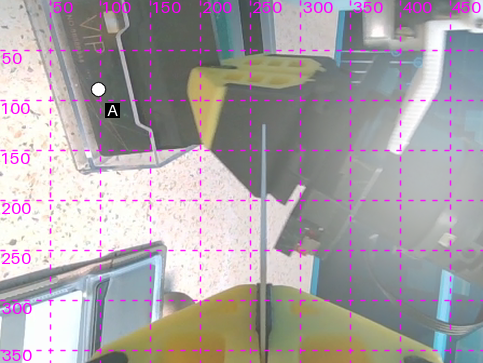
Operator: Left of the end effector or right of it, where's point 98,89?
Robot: left
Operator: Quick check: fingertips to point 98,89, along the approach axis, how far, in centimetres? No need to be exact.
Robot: 15
